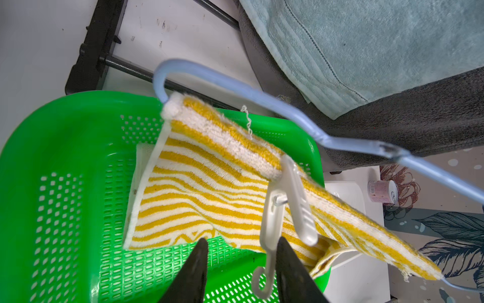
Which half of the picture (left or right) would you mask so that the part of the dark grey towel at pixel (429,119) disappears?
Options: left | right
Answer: right
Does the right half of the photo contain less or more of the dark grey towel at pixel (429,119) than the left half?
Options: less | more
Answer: more
